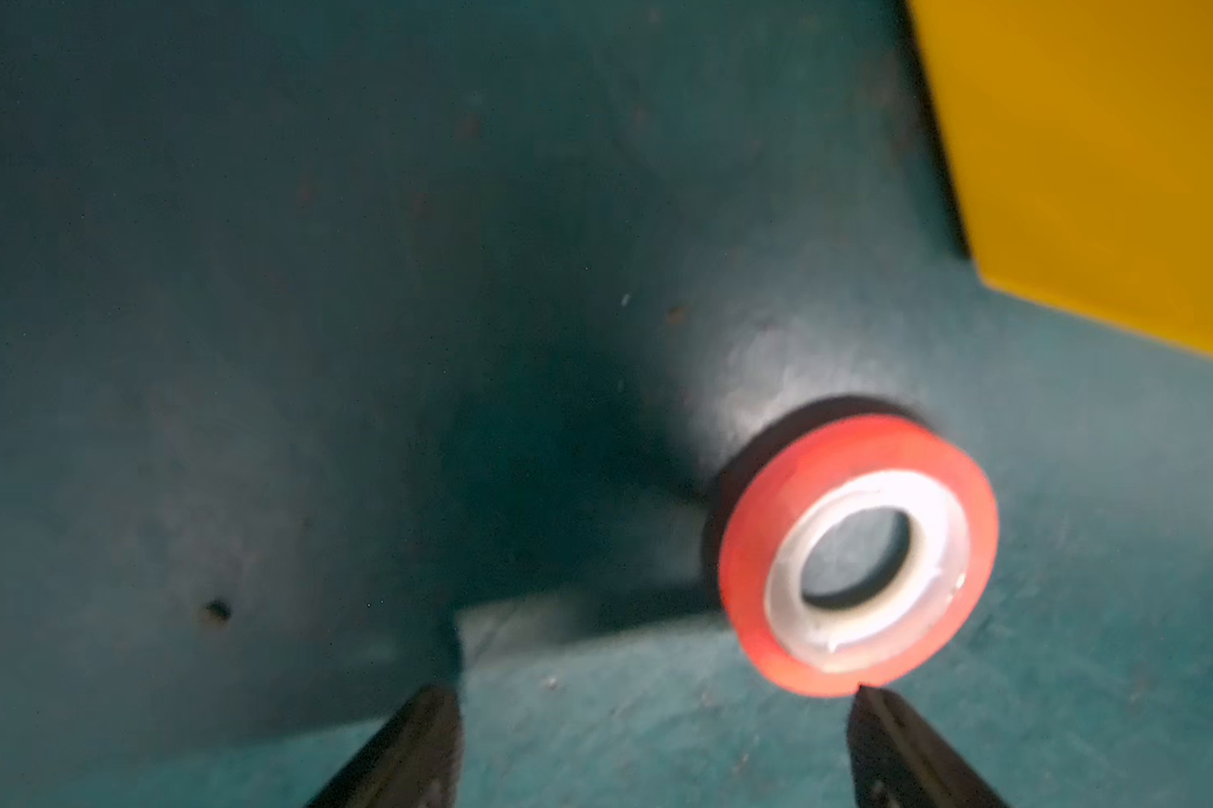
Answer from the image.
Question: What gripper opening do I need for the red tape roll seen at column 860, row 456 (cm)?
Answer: Approximately 5 centimetres.

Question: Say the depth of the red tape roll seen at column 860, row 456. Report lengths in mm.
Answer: Estimated at 89 millimetres.

